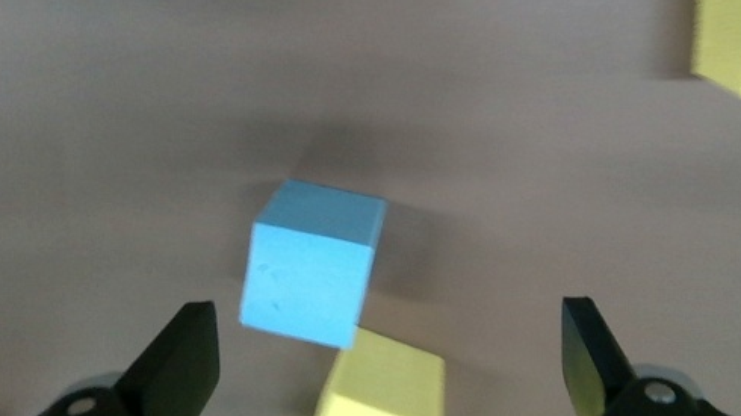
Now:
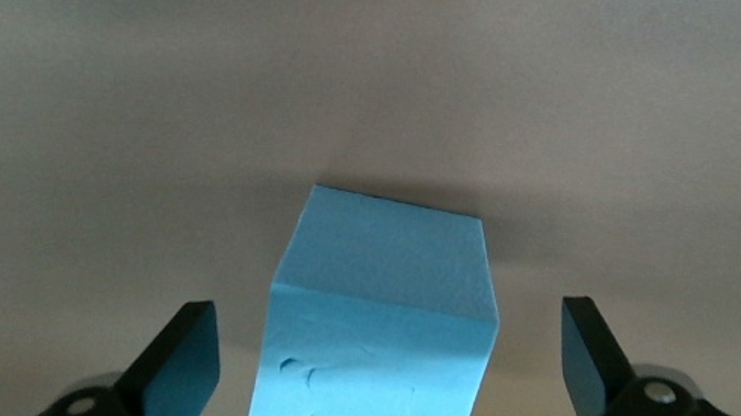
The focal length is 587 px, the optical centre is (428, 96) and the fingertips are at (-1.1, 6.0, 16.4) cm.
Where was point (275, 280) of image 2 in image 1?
[257, 222]
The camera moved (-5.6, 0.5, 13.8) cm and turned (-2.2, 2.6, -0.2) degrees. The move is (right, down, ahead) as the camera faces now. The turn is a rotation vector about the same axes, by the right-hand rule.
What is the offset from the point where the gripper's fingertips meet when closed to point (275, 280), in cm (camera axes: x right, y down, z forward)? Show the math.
Same point in image 1: (257, 222)
Lens distortion: small
Without the rotation = (257, 222) rotated by (2.2, -2.6, 0.2) degrees = (229, 200)
Parallax in y = 200 − 280 = -80 px
Pixels from centre = 200 − 96 = 104 px
Depth = (focal length × move down − pixels from centre × move ahead) / parallax = (587 × 0.5 − 104 × 13.8) / (-80) = (293.5 − 1435.2) / (-80) = -1141.7 / (-80) = 14.3 cm
Right of the camera = (x − centre x) × depth / focal length = (275 − 428) × 14.3 / 587 = -3.7 cm
Down from the camera = (y − centre y) × depth / focal length = (280 − 96) × 14.3 / 587 = 4.5 cm
Offset = (right, down, depth) − fingertips = (-3.7, 4.5, 14.3) − (-1.1, 6.0, 16.4) = (-2.6, -1.5, -2.1) cm
Would closing now pinch that exact spot? maybe
